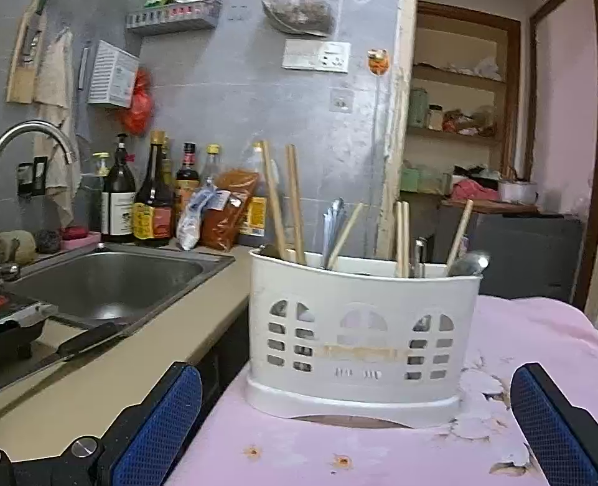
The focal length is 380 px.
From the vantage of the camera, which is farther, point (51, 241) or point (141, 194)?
point (141, 194)

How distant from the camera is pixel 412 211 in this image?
7.253ft

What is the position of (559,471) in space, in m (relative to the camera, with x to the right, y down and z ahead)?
(0.059, 0.054, 0.061)

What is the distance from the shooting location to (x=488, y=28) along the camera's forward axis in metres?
1.872

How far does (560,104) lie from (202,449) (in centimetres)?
196.4

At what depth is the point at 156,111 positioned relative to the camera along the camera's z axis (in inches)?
39.56

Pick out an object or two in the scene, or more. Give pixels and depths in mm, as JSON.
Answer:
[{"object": "white utensil holder", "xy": [359, 335], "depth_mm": 266}]

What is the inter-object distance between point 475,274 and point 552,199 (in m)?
1.679

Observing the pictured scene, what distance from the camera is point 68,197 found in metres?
0.722

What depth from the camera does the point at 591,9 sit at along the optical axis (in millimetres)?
1049

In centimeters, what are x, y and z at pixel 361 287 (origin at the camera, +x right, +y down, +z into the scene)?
(4.3, 3.1, 26.1)

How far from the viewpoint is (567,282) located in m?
1.252

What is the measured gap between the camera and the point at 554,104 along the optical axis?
151.2 cm

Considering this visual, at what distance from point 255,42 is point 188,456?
979 millimetres

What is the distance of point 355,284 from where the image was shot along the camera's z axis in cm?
26.1

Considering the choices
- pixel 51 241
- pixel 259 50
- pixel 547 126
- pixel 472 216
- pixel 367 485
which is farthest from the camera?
pixel 547 126

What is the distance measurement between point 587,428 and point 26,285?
747 millimetres

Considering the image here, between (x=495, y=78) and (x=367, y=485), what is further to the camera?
(x=495, y=78)
